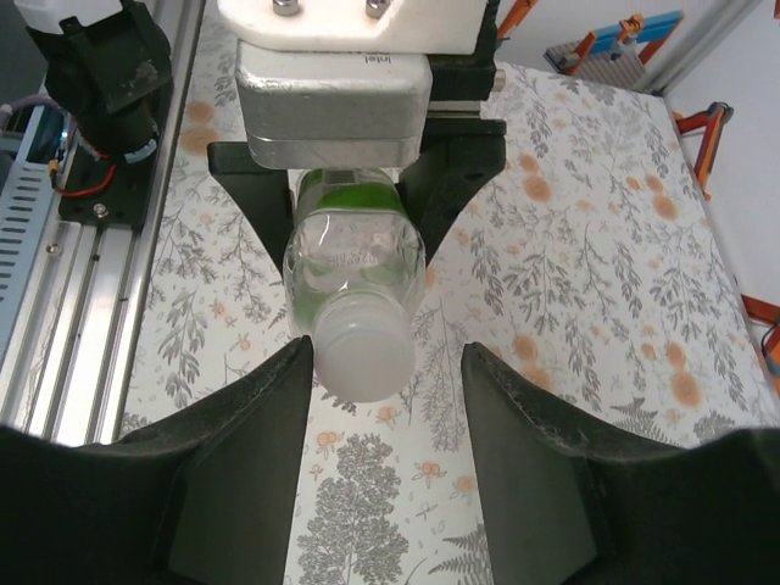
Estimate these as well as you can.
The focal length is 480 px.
the white cap at (363, 344) lateral position vs fingertips = left 0.3 inches
